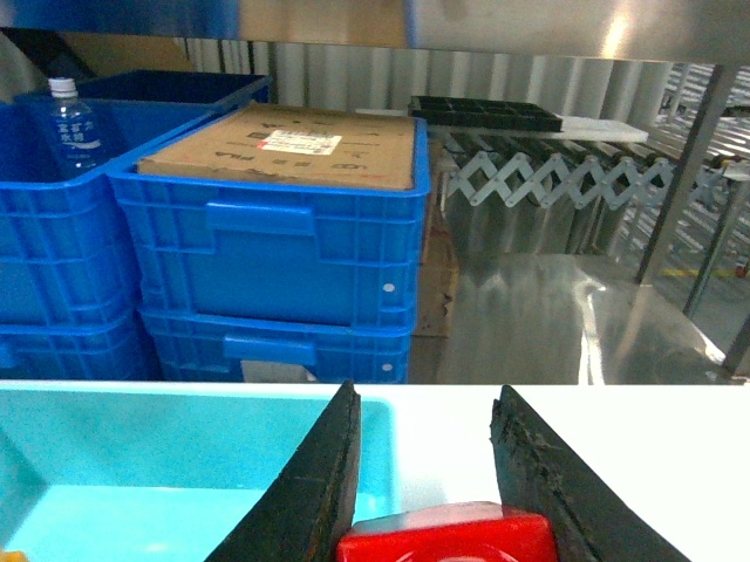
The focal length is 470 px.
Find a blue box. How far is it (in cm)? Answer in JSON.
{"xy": [125, 474], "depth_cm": 38.7}
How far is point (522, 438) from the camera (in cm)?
8.0
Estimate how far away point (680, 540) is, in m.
0.39
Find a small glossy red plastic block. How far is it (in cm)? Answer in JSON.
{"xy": [477, 532], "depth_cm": 6.8}
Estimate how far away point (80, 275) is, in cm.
47.1
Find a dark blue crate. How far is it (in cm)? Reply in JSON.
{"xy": [202, 348], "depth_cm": 55.0}
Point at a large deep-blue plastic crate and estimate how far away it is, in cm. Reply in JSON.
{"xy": [311, 254], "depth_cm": 48.5}
